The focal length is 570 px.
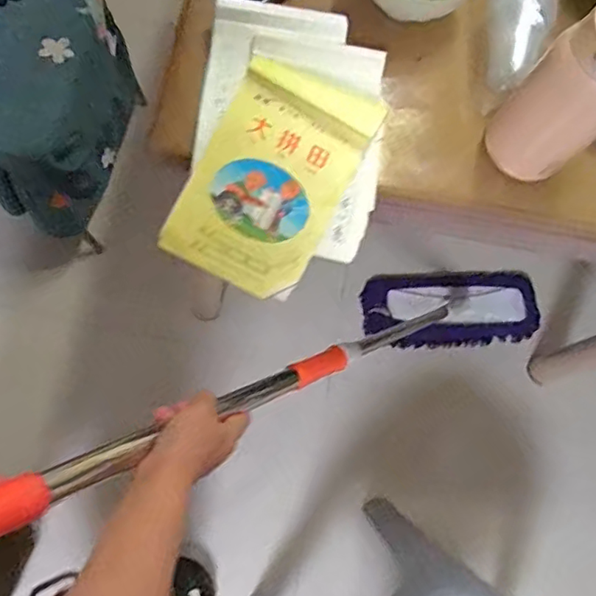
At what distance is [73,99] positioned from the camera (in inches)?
38.83

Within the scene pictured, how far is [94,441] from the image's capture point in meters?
1.195

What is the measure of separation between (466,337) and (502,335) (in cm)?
8.1

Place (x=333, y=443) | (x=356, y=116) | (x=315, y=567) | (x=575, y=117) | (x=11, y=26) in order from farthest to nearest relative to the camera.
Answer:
(x=333, y=443) → (x=315, y=567) → (x=11, y=26) → (x=356, y=116) → (x=575, y=117)

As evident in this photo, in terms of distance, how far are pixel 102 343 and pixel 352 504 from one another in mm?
623

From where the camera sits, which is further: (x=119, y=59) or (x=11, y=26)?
(x=119, y=59)

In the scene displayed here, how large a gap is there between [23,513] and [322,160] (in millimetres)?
362

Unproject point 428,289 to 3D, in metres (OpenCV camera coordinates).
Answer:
(0.294, -0.020, 1.303)

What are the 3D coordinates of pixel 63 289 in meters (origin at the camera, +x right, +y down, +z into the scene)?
(-0.528, -0.019, 1.256)

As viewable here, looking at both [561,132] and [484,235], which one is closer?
[561,132]

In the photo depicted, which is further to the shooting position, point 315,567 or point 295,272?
point 315,567

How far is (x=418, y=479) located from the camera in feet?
4.266

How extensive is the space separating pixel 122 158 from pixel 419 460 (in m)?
0.939

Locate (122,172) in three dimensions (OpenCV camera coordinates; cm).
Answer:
(-39.6, -28.3, 124.6)

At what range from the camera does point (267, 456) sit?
1.183 metres

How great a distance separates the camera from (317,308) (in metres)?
1.275

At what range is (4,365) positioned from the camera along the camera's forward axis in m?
1.222

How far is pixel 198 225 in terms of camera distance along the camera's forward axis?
0.511m

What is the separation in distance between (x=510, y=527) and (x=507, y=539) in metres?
0.025

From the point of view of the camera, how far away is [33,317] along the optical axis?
4.077 ft

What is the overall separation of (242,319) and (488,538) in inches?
27.85

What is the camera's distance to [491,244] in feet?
4.205

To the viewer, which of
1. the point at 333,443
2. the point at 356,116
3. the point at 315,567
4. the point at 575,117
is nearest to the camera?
the point at 575,117
